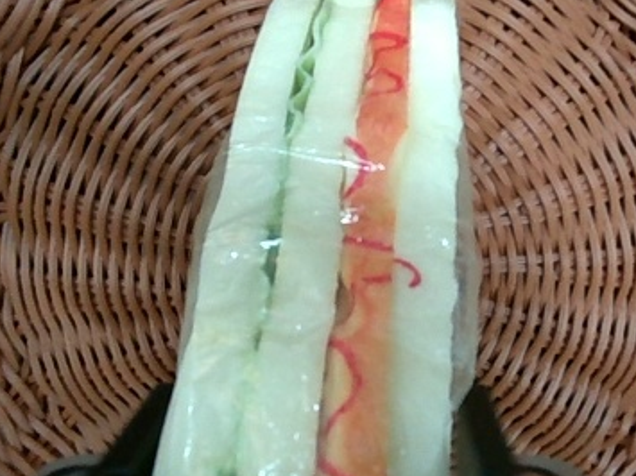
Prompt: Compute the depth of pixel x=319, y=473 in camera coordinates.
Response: About 11.2 centimeters

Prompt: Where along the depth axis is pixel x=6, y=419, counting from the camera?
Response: About 23.0 centimeters

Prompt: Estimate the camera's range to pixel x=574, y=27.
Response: About 19.1 centimeters

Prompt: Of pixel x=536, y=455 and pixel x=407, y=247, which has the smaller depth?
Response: Pixel x=407, y=247

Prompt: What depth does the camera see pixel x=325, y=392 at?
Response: About 11.8 centimeters

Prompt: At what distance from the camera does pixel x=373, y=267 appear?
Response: About 12.9 centimeters

